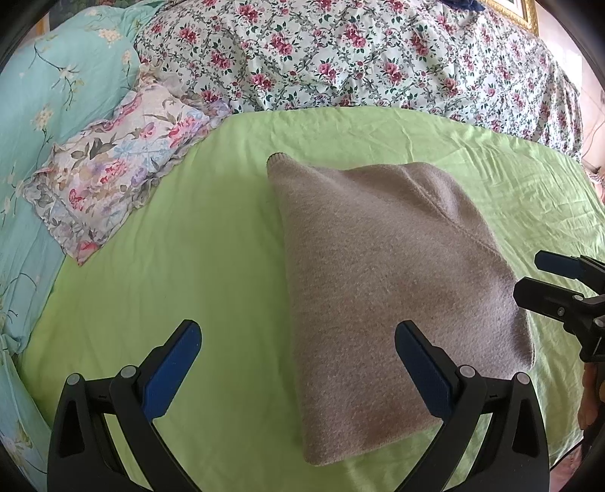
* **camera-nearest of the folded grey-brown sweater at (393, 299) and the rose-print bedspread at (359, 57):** the folded grey-brown sweater
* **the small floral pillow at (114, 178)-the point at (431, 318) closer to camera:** the point at (431, 318)
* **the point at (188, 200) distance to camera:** 0.340 m
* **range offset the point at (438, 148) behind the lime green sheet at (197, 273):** 0.095 m
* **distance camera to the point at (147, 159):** 0.350 m
